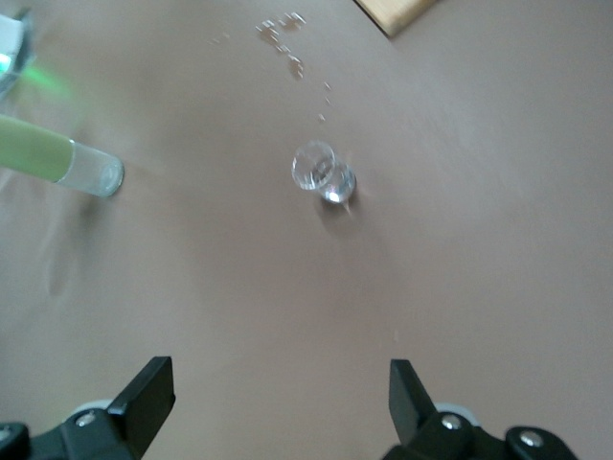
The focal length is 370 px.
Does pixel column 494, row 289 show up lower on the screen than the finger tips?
No.
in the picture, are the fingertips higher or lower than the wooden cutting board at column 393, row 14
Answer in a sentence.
The fingertips are lower in the picture.
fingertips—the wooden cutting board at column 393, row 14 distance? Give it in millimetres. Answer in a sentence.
From the fingertips, the distance to the wooden cutting board at column 393, row 14 comes to 397 mm.
